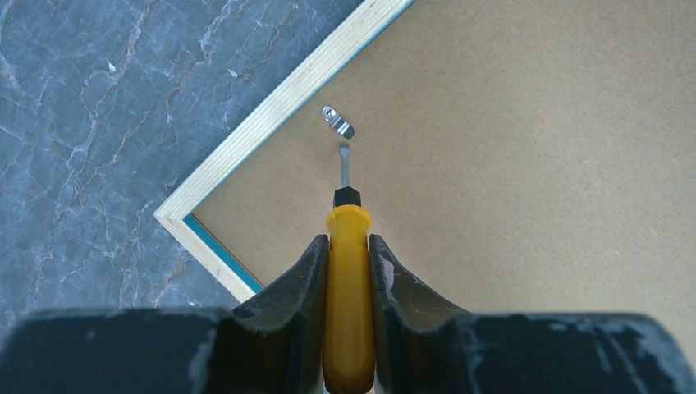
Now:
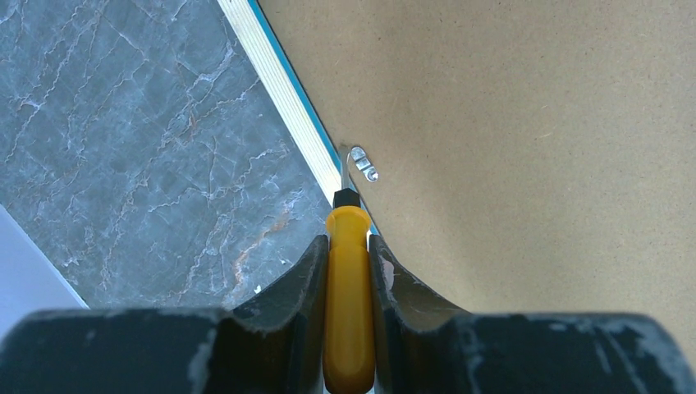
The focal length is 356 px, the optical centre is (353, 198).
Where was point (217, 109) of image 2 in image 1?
[97, 174]
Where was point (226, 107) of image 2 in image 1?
[104, 171]
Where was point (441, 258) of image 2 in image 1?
hidden
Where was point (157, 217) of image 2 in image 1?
[70, 286]
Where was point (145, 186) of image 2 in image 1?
[52, 258]
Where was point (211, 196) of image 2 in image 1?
[112, 255]
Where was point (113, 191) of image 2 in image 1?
[24, 270]
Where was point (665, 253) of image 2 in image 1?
[502, 220]
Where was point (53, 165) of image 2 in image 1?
out of view
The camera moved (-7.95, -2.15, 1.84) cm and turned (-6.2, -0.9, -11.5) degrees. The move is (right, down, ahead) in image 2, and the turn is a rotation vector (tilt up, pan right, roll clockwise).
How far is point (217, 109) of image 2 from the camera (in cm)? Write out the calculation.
Same point in image 1: (97, 174)
Lens distortion: small
Without the rotation = (97, 174) rotated by (6.2, 0.9, 11.5) degrees = (114, 85)
Shift in x = 114 - 217 = -103 px
Pixels from centre = 114 - 353 = -239 px
Depth = (focal length · move right - pixels from centre · move ahead) / shift = (356 · (-7.95) - (-239) · 1.84) / (-103) = (-2830.2 - (-439.76)) / (-103) = -2390.44 / (-103) = 23.2 cm
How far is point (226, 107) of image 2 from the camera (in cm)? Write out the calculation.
Same point in image 1: (104, 171)
Lens distortion: small
Without the rotation = (104, 171) rotated by (6.2, 0.9, 11.5) degrees = (121, 83)
Shift in x = 121 - 226 = -105 px
Pixels from centre = 121 - 353 = -232 px
Depth = (focal length · move right - pixels from centre · move ahead) / shift = (356 · (-7.95) - (-232) · 1.84) / (-105) = (-2830.2 - (-426.88)) / (-105) = -2403.32 / (-105) = 22.9 cm
